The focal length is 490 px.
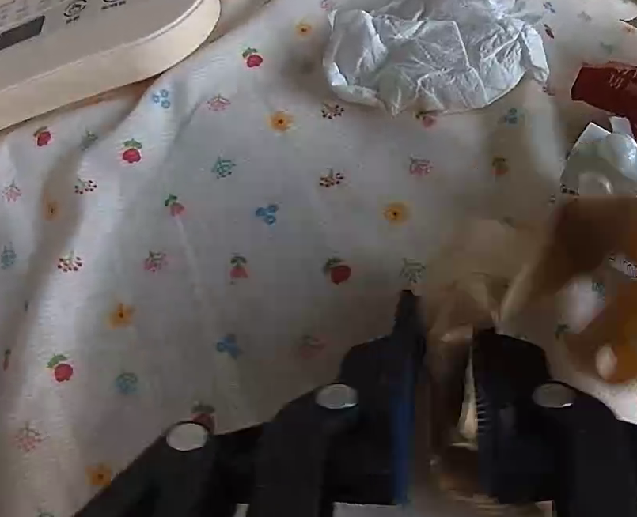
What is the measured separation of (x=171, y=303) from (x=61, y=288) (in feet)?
0.120

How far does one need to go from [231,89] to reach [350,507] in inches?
5.37

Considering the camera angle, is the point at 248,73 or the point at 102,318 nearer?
the point at 102,318

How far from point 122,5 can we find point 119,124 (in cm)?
4.6

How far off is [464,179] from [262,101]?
7.4 cm

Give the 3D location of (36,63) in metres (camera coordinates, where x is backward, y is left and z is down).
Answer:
(-0.147, 0.108, -0.063)

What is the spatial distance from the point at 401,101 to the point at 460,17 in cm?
3.8

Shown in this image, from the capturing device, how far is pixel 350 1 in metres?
0.185

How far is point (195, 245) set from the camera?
0.144m

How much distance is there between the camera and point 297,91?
0.538ft

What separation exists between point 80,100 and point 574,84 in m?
0.186

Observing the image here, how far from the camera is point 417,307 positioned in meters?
0.115

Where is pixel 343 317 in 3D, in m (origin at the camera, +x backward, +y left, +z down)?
(-0.134, -0.007, 0.016)

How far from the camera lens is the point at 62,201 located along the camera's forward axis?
146 mm

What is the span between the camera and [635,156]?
0.105 meters

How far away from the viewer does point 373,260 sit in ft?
0.459

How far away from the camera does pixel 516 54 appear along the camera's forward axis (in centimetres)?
13.8

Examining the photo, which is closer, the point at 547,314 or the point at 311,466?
the point at 311,466

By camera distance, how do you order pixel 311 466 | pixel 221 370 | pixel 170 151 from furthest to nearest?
pixel 170 151, pixel 221 370, pixel 311 466

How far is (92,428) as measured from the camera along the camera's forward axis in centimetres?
12.1

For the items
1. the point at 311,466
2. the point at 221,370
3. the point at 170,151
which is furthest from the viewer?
the point at 170,151

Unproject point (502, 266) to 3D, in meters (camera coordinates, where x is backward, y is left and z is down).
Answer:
(-0.118, -0.047, 0.003)

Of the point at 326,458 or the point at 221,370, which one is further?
the point at 221,370
